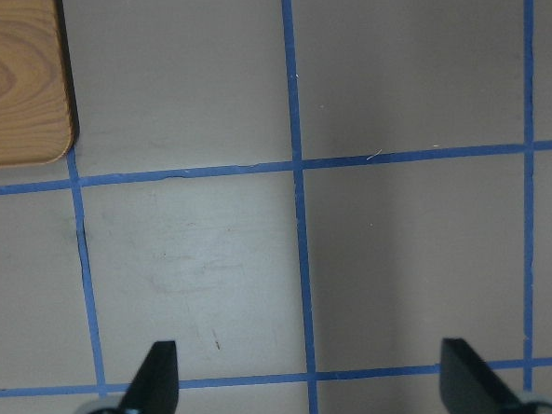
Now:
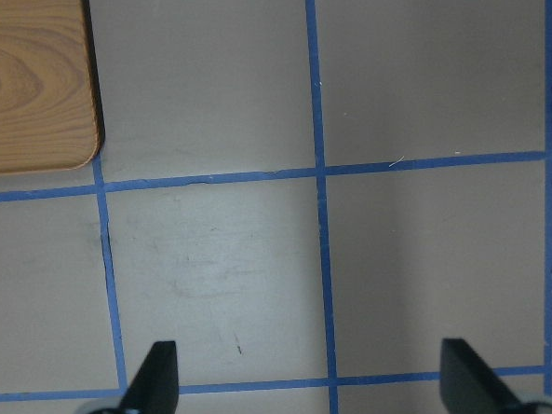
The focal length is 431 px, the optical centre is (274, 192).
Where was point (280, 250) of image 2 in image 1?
[258, 244]
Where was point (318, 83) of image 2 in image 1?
[295, 75]
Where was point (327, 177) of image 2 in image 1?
[304, 171]
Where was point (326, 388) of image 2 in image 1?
[305, 383]
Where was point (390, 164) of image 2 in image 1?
[367, 157]
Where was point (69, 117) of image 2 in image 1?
[42, 110]
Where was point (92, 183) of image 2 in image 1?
[67, 177]
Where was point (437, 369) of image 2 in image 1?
[417, 364]
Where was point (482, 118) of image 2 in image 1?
[461, 111]
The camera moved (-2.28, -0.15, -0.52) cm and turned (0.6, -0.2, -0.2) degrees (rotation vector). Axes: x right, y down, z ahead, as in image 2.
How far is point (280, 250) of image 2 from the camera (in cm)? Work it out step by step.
In image 1: (258, 244)
Lens distortion: small
Corrected for the turn = (258, 244) rotated by (-0.6, 0.2, 0.2) degrees = (259, 249)
Shift in x = 259 - 280 = -21 px
Pixels from centre = 259 - 274 = -15 px
Depth = (focal length * move right - pixels from centre * move ahead) / shift = (431 * (-2.28) - (-15) * (-0.52)) / (-21) = (-982.68 - 7.8) / (-21) = -990.48 / (-21) = 47.2 cm
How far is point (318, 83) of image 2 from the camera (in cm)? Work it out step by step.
In image 1: (295, 75)
Lens distortion: small
Corrected for the turn = (295, 75) rotated by (-0.6, 0.2, 0.2) degrees = (297, 80)
Shift in x = 297 - 318 = -21 px
Pixels from centre = 297 - 274 = 23 px
Depth = (focal length * move right - pixels from centre * move ahead) / shift = (431 * (-2.28) - 23 * (-0.52)) / (-21) = (-982.68 - (-11.96)) / (-21) = -970.72 / (-21) = 46.2 cm
